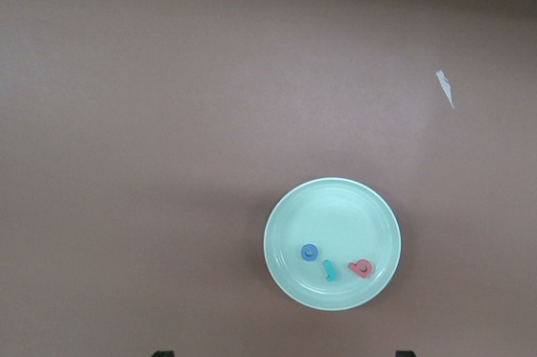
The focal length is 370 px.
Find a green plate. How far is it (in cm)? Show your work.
Position in the image: (336, 214)
Edge pixels: (264, 244), (400, 244)
Span in the image = 400 - 264 = 136 px
Real span ≈ 19.6 cm
Distance = focal length * real span / span in the image = 370 * 19.6 / 136 = 53.3 cm
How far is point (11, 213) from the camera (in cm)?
56.7
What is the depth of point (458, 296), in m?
0.569
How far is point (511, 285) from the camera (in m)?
0.563
